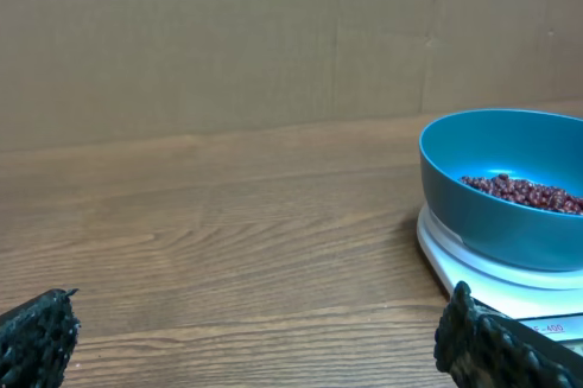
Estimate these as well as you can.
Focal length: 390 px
> how far left-right is the bowl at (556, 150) relative to the hand
[cm]
26.2 cm right, roughly.
> tool tip to the scale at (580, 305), distance please
[cm]
About 28.1 cm straight-line.
> How far does the camera sit from the bowl, in cm?
34.3 cm.
